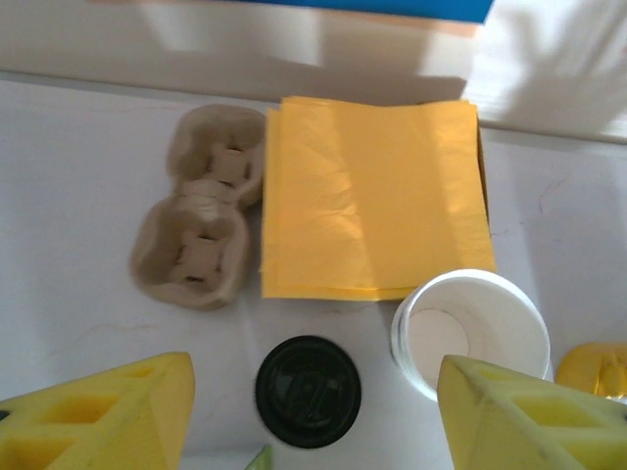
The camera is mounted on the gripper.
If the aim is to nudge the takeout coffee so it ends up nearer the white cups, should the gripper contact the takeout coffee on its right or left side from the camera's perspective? left
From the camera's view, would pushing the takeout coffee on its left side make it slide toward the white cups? yes
